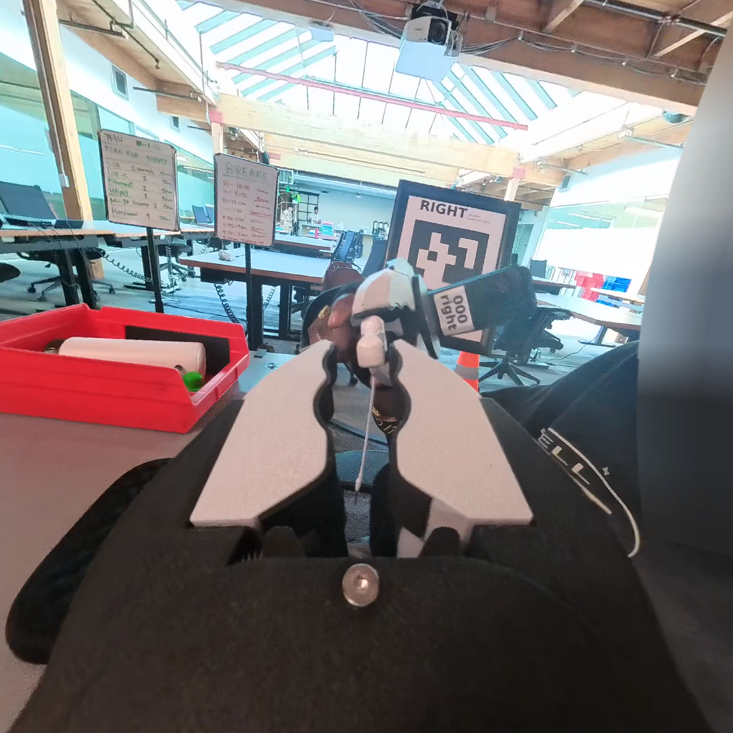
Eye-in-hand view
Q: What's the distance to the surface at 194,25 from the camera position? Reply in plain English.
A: The surface at 194,25 sits about 427 centimetres away.
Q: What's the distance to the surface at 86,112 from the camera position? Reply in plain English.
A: The surface at 86,112 sits about 450 centimetres away.
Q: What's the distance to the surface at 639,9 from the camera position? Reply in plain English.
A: The surface at 639,9 sits about 272 centimetres away.
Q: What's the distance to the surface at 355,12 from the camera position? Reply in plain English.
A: The surface at 355,12 sits about 312 centimetres away.
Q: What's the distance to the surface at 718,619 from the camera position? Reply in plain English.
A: The surface at 718,619 sits about 17 centimetres away.
